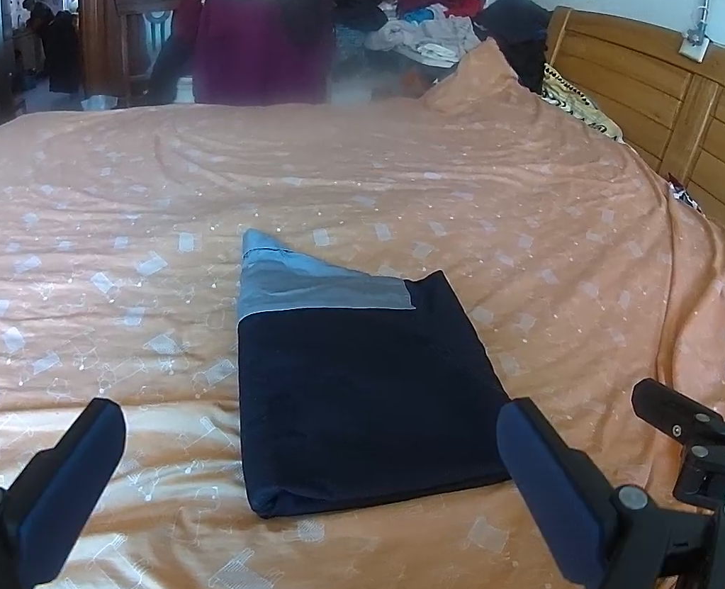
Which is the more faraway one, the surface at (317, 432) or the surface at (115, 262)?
My answer is the surface at (115, 262).

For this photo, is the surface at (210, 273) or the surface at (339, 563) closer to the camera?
The surface at (339, 563) is closer to the camera.

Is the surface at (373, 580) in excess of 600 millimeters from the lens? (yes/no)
no

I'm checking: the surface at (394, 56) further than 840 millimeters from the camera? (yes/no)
yes

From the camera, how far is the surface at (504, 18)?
Roughly 1326 millimeters from the viewpoint.

